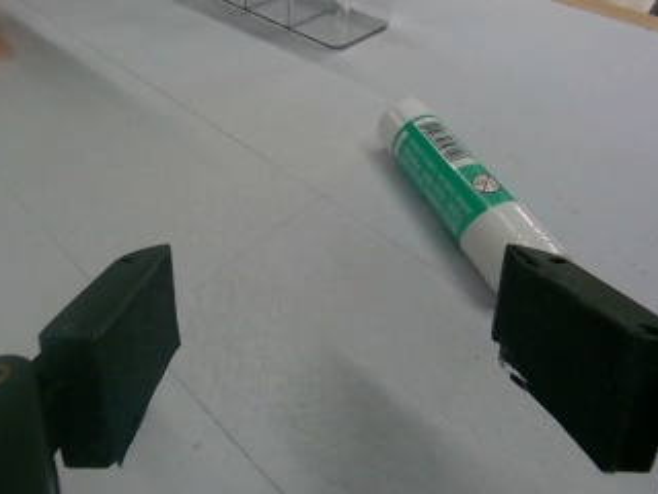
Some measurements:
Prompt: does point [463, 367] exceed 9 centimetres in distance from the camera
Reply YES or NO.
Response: YES.

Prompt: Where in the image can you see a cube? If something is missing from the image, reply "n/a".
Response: n/a

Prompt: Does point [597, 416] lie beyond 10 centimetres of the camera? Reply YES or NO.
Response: NO.

